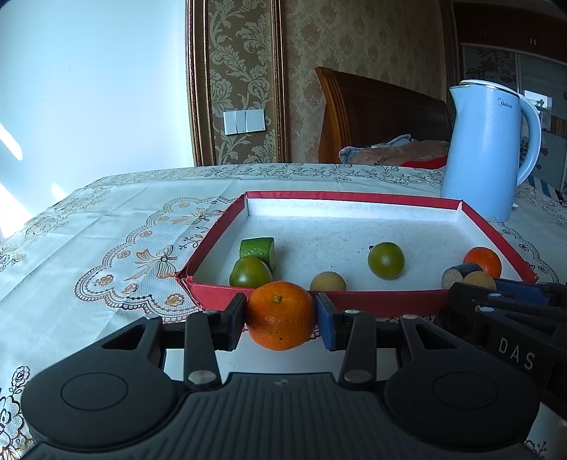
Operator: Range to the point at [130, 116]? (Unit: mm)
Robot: 738 mm
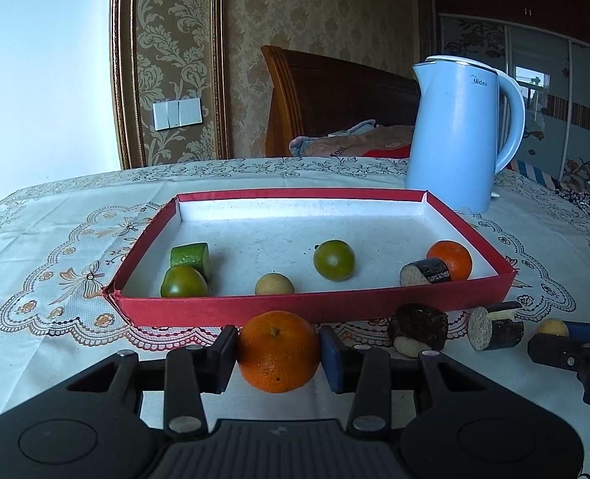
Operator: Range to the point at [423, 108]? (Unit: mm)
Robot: 420 mm
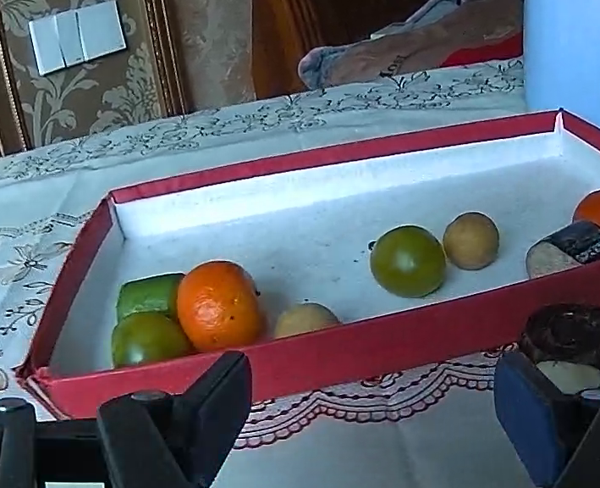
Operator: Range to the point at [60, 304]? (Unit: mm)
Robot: 293 mm
